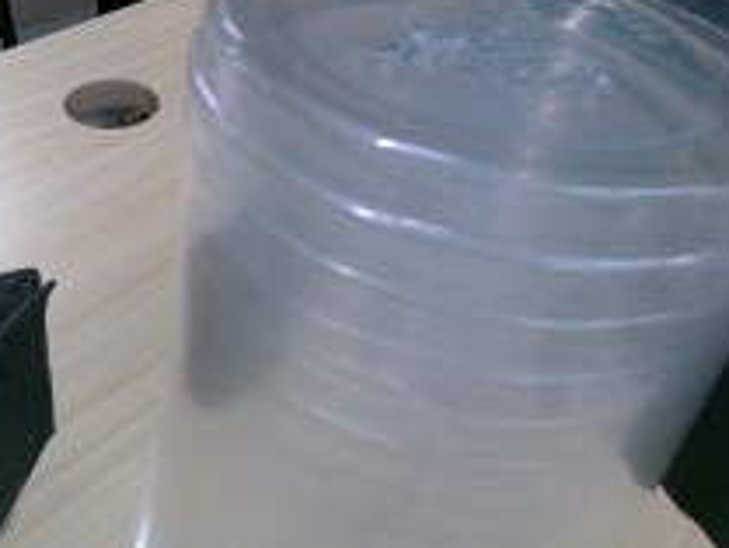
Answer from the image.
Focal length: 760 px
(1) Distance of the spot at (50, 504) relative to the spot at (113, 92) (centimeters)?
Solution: 24.3 centimeters
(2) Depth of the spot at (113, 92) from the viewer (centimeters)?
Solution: 39.0 centimeters
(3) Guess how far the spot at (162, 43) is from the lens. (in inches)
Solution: 17.2 inches
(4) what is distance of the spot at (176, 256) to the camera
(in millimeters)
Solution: 306 millimeters
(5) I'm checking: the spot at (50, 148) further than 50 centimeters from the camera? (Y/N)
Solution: N
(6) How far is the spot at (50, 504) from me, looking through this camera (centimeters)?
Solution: 21.8 centimeters
